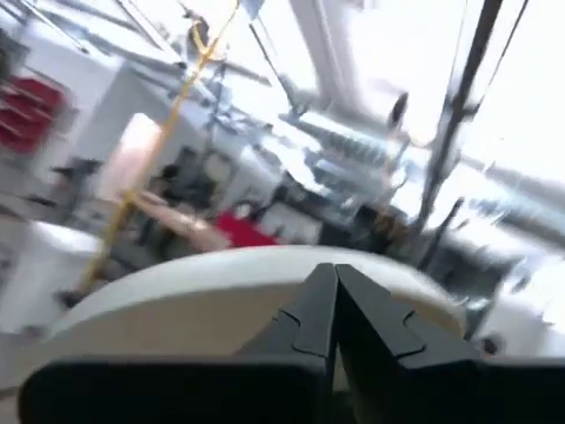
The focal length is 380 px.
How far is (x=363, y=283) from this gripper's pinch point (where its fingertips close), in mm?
21

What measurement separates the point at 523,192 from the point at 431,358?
4587 mm

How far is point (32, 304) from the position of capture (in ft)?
7.39

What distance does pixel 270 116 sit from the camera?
4.81 meters

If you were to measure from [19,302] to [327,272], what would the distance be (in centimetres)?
268.9

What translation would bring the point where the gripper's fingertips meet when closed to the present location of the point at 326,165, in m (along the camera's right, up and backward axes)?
(0.543, 0.601, -4.672)

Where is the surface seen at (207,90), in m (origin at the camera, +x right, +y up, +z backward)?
(-0.918, 1.504, -4.771)

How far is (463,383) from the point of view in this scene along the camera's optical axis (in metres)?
0.04

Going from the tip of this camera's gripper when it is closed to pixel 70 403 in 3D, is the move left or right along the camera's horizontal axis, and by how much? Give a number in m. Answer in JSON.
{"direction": "left", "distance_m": 0.035}

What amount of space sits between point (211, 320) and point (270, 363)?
0.327ft

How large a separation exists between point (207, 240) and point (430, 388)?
2306 millimetres

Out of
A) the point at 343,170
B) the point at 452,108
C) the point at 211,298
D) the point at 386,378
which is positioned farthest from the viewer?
the point at 343,170

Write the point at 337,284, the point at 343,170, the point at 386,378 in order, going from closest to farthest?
1. the point at 386,378
2. the point at 337,284
3. the point at 343,170

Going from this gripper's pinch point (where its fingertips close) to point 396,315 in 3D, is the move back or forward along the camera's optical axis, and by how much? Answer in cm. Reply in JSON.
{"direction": "back", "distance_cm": 3.7}

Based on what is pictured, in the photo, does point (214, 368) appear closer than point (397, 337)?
Yes

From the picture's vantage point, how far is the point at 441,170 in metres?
2.95

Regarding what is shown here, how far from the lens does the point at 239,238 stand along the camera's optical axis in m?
2.48

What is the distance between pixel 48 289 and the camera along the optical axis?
227.8 centimetres

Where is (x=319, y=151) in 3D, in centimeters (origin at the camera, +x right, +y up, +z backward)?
(47.1, 75.9, -479.2)

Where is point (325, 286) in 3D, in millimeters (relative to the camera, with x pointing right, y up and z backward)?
(10, -17, -87)

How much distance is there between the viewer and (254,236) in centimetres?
246.3

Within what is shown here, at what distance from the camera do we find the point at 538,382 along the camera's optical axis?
0.03 metres

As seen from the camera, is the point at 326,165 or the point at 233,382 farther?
the point at 326,165

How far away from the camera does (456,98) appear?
80.92 inches

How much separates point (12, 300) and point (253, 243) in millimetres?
1430

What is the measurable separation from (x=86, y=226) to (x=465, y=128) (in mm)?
2833

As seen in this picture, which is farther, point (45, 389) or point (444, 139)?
point (444, 139)
